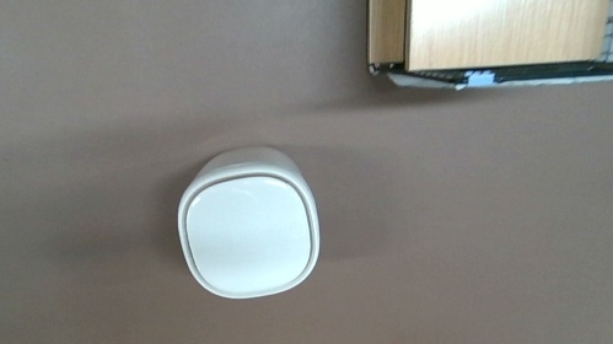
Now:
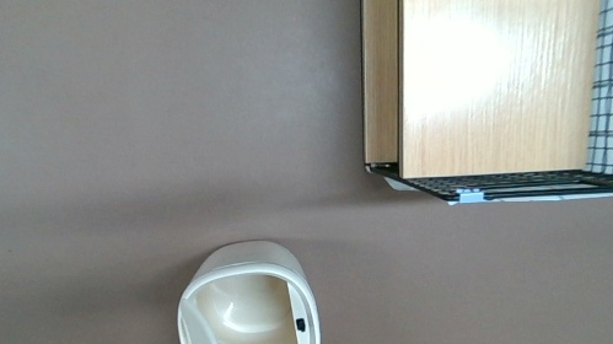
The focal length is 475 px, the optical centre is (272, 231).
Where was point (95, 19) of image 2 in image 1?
out of view
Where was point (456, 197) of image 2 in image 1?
[464, 80]
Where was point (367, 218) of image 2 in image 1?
[369, 122]
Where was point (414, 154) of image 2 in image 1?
[421, 44]
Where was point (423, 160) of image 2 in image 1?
[430, 50]
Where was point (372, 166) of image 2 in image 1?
[376, 66]
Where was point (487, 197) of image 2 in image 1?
[496, 79]
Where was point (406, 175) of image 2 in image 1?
[411, 67]
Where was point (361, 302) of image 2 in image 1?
[361, 210]
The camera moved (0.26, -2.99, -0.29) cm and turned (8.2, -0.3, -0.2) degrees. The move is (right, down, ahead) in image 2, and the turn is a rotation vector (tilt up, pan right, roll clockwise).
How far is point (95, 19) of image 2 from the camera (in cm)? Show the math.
Match in image 1: out of view, so can't triangulate
Depth by eye ≈ 51.7 cm
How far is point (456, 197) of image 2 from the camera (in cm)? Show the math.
Match in image 1: (464, 80)
Lens distortion: small
With the camera's turn undone = (464, 80) rotated by (-8.2, 0.3, 0.2) degrees = (461, 152)
Parallax in y = 152 − 197 = -45 px
Pixels from centre = 152 − 231 = -79 px
Depth = (focal length × move down − pixels from centre × move ahead) / parallax = (475 × (-2.99) − (-79) × (-0.29)) / (-45) = (-1420.25 − 22.91) / (-45) = -1443.16 / (-45) = 32.1 cm
